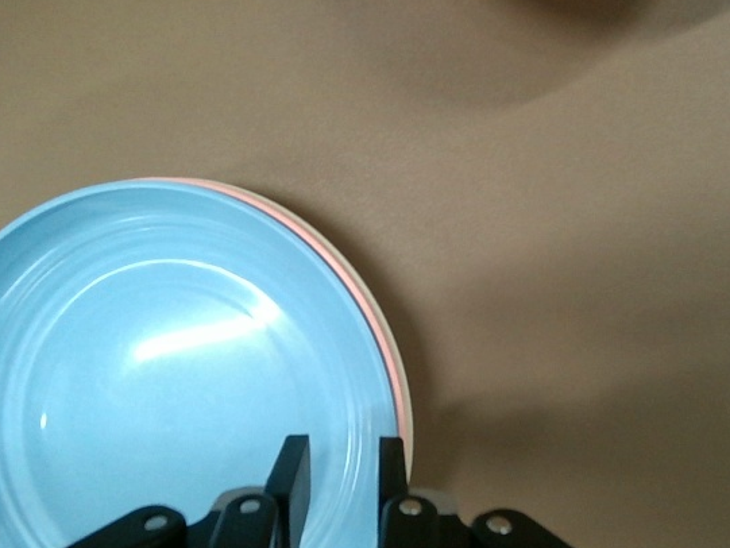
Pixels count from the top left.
The pink plate at (346,278) lies at a distance from pixel (661,506) of about 0.15 m.
The pink plate at (346,278) sits 0.19 m from the camera.
The estimated depth of pixel (151,247) from the camera is 0.21 m.
Looking through the camera, pixel (379,273) is about 0.22 m away.
Of pixel (661,506) and pixel (207,149), the more distant from the viewpoint is pixel (207,149).
Weighing pixel (417,402) against pixel (66,142) for camera distance, the nearer is pixel (417,402).
Measured from the camera, the blue plate at (147,385) is 0.23 m away.
The direct distance between the blue plate at (147,385) and pixel (379,273) works out to 0.11 m.
